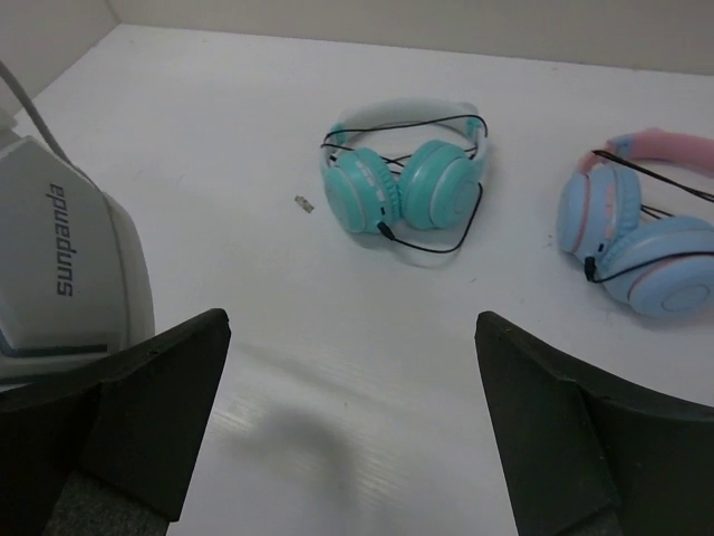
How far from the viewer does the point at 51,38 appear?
2.311 ft

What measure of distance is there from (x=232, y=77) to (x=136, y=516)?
2.185ft

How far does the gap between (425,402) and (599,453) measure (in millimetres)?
293

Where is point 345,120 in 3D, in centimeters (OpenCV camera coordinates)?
(-2.5, -16.8, 50.7)

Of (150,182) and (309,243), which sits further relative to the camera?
(150,182)

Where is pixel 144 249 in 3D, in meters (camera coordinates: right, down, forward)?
(-0.248, -0.017, 0.485)

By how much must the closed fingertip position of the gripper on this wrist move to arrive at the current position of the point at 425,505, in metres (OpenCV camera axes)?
(0.048, 0.153, 0.163)

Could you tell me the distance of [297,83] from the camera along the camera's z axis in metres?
0.617

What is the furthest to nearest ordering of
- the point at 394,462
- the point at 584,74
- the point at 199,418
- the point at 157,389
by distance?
the point at 584,74
the point at 394,462
the point at 199,418
the point at 157,389

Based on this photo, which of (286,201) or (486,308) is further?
(286,201)

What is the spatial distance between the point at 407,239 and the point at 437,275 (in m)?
0.050

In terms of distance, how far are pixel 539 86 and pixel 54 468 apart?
59.9 centimetres

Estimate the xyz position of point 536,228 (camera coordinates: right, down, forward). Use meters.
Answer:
(0.166, -0.036, 0.428)

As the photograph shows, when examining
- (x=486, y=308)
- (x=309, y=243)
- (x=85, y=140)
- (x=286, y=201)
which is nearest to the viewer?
(x=486, y=308)

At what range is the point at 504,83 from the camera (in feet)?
1.817

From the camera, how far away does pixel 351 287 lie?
42.1cm

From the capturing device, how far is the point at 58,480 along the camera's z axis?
0.227 ft

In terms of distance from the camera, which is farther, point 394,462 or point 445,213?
point 445,213

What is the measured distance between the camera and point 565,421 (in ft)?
0.270

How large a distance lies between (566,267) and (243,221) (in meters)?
0.335

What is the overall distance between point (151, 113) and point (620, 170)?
60.4 cm

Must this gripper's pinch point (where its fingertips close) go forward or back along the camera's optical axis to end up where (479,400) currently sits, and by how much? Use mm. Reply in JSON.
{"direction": "forward", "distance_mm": 198}

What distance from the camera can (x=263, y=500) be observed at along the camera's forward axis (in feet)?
1.078

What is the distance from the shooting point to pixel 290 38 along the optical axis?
68.6 centimetres

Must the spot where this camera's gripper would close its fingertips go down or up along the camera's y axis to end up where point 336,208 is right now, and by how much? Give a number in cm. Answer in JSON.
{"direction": "up", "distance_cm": 7.5}

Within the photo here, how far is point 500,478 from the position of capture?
315mm

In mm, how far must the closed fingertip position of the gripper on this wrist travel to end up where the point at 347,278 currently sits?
278
